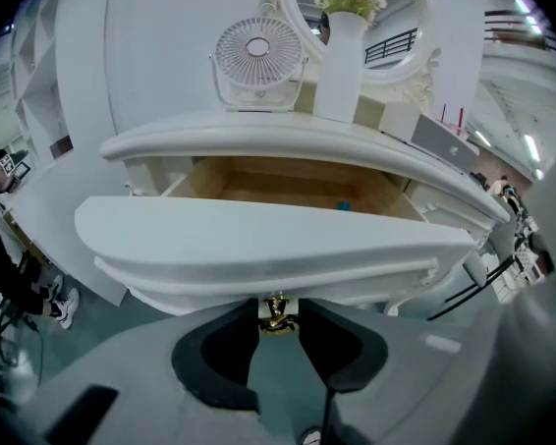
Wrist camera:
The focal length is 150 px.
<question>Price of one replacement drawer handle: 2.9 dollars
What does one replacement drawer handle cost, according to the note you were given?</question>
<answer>One replacement drawer handle costs 2.9 dollars.</answer>
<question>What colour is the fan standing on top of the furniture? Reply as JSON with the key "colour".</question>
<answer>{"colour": "white"}</answer>
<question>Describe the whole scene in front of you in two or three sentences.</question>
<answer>A white dresser or vanity table with a drawer pulled open stands ahead, and a black-fingered gripper is at the ornate handle on the drawer's front. A small fan, a vase of flowers and an ornately framed mirror are on top of the furniture. The room around it has a greenish floor, white shelving on the left, and people and equipment in the background.</answer>
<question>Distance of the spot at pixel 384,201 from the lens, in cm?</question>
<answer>22.0 cm</answer>
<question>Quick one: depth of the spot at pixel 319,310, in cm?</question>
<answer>7.2 cm</answer>
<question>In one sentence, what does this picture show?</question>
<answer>It shows a gripper at the handle of an open drawer in a white piece of furniture, with a fan, a vase and a mirror on top.</answer>
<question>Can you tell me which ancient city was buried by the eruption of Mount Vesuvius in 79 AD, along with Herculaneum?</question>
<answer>The city of Pompeii was buried along with Herculaneum.</answer>
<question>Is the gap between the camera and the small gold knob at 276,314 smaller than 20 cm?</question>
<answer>yes</answer>
